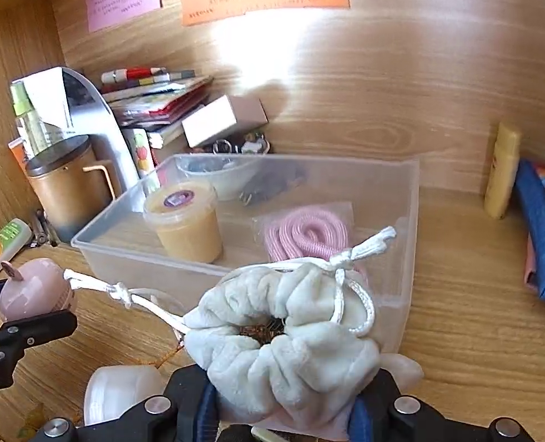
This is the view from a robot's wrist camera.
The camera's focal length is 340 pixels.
Query: What depth would a depth sensor at the camera report for the surface at (443,285) in cm? A rough figure will do. Leave out the unit.
Result: 26
Query: From the camera's point of view, which is nearer: the surface at (195,28) or the surface at (262,412)?
Result: surface at (262,412)
Query: Of the surface at (248,338) and the surface at (83,319), is the latter farther from the camera?
Result: yes
Query: Along the viewing direction, how far away is the surface at (124,127) in cm? A rough figure will do. Leave out the unit.
Result: 37
Query: Could you tell me how far apart the surface at (5,96) and the surface at (262,412) really are in cm? A rough figure will do. Leave out the unit.
Result: 56
